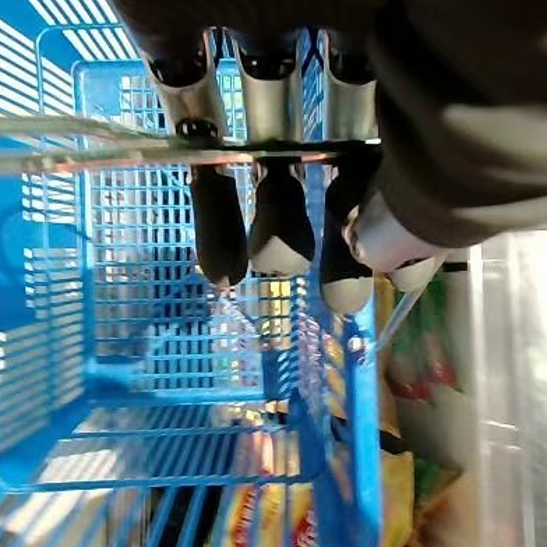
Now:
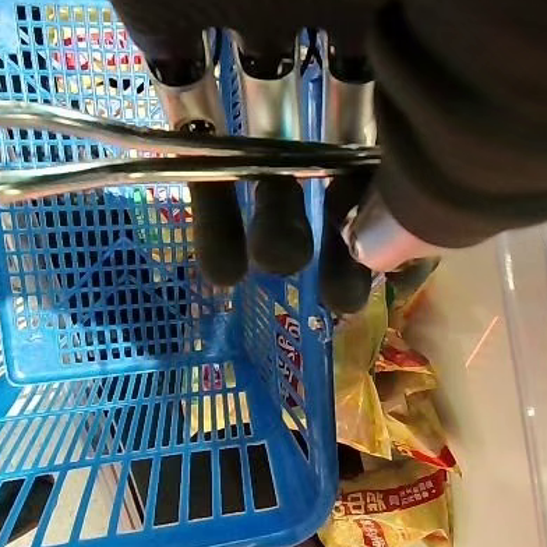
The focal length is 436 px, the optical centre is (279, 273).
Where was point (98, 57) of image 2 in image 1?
hidden
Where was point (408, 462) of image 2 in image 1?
out of view
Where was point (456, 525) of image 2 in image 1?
out of view
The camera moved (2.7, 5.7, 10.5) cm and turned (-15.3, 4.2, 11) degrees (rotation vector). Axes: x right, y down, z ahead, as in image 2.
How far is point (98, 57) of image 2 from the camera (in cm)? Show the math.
In image 1: hidden, so can't triangulate
Estimated depth ≈ 37.4 cm
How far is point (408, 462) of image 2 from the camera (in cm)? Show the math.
In image 1: out of view, so can't triangulate
Estimated depth ≈ 53.8 cm
